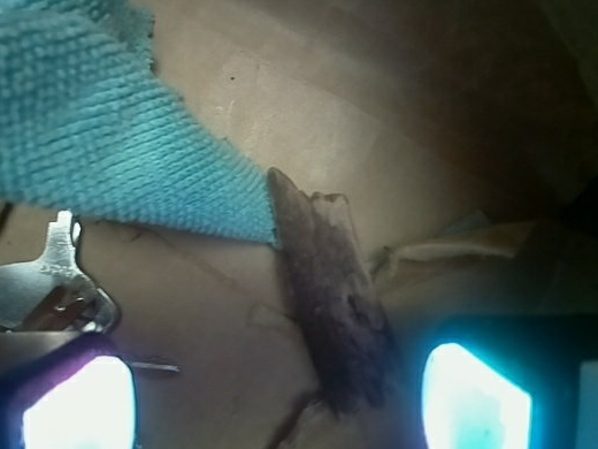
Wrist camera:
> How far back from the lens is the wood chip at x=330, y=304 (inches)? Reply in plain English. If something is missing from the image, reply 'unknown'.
The scene depth at the wood chip at x=330, y=304 is 3.8 in.
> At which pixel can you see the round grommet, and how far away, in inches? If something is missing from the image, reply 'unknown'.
unknown
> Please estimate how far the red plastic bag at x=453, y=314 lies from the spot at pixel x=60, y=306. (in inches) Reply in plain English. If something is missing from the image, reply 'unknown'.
unknown
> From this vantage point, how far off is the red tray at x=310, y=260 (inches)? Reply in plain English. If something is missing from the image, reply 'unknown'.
unknown
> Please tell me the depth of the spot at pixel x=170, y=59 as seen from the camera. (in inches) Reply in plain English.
The distance from the camera to the spot at pixel x=170, y=59 is 3.9 in.
